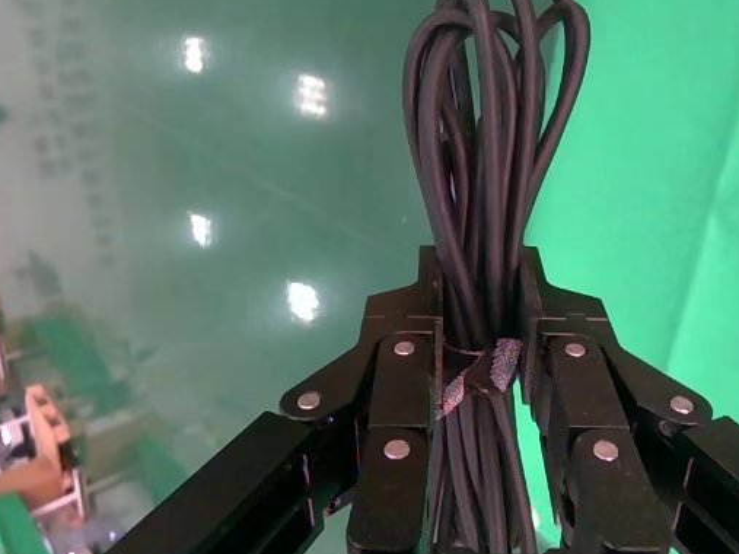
Which is the more distant of point (411, 357) and point (142, 550)?
Point (411, 357).

Work out how far point (430, 59) is from the camera's viewpoint.
138 mm.

How far away from the viewer does point (465, 467) sit?
151 mm.

Tell me how far into the scene point (440, 260) sits, measured from the camera.
150 mm.

Checking: how far is point (655, 449) from my camera right now?
104 mm.

What distance separates point (270, 522) from the camera?
98 mm.

Please estimate how far point (142, 550) lies from point (465, 467).
86 mm.

